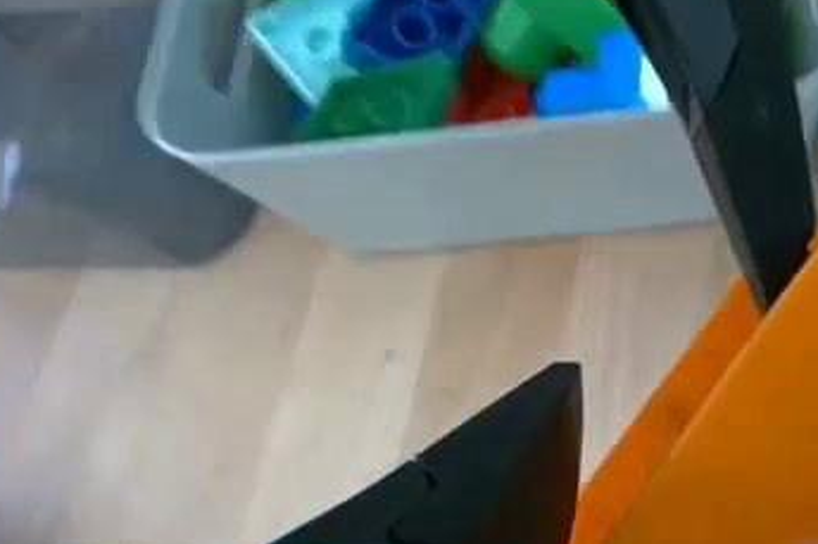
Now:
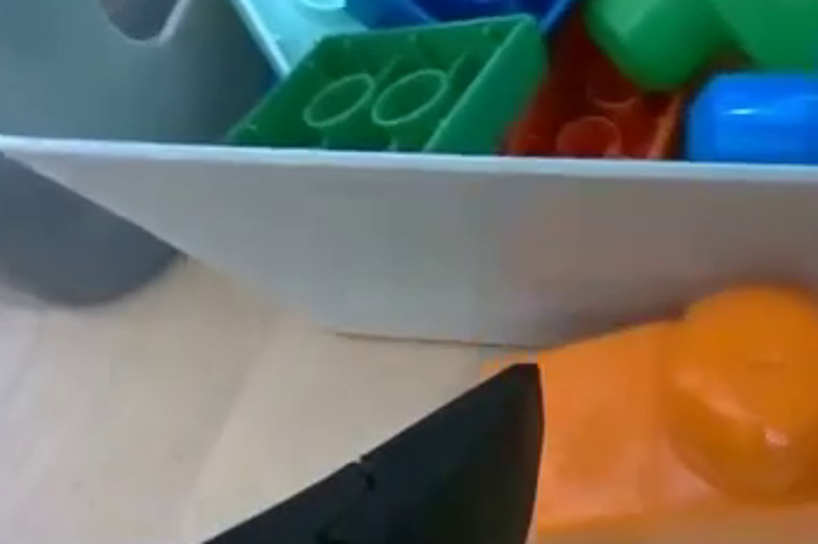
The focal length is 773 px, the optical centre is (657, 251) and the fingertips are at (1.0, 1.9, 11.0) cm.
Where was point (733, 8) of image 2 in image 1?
[561, 28]
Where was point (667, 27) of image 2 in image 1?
[526, 45]
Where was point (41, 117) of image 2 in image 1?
[194, 143]
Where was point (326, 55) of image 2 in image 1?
[337, 88]
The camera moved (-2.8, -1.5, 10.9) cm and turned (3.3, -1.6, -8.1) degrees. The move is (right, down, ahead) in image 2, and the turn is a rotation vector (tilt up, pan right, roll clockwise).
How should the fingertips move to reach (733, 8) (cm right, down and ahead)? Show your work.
Same point in image 1: (561, 28)
Lens distortion: small
Without the rotation = (561, 28) rotated by (-3.3, 1.6, 8.1) degrees = (613, 66)
Shift in x = 613 - 733 = -120 px
Pixels from centre = 613 - 657 = -44 px
Depth = (focal length * move right - pixels from centre * move ahead) / shift = (773 * (-2.8) - (-44) * 10.9) / (-120) = (-2164.4 - (-479.6)) / (-120) = -1684.8 / (-120) = 14.0 cm
Right of the camera = (x - centre x) * depth / focal length = (733 - 657) * 14.0 / 773 = 1.4 cm
Down from the camera = (y - centre y) * depth / focal length = (8 - 251) * 14.0 / 773 = -4.4 cm
Offset = (right, down, depth) - fingertips = (1.4, -4.4, 14.0) - (1.0, 1.9, 11.0) = (0.4, -6.3, 3.0) cm
Between the fingers? no
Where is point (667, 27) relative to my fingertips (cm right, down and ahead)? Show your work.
Same point in image 1: (526, 45)
Lens distortion: small
Without the rotation = (526, 45) rotated by (-3.3, 1.6, 8.1) degrees = (576, 78)
Shift in x = 576 - 667 = -91 px
Pixels from centre = 576 - 657 = -81 px
Depth = (focal length * move right - pixels from centre * move ahead) / shift = (773 * (-2.8) - (-81) * 10.9) / (-91) = (-2164.4 - (-882.9)) / (-91) = -1281.5 / (-91) = 14.1 cm
Right of the camera = (x - centre x) * depth / focal length = (667 - 657) * 14.1 / 773 = 0.2 cm
Down from the camera = (y - centre y) * depth / focal length = (27 - 251) * 14.1 / 773 = -4.1 cm
Offset = (right, down, depth) - fingertips = (0.2, -4.1, 14.1) - (1.0, 1.9, 11.0) = (-0.8, -6.0, 3.1) cm
Between the fingers? no
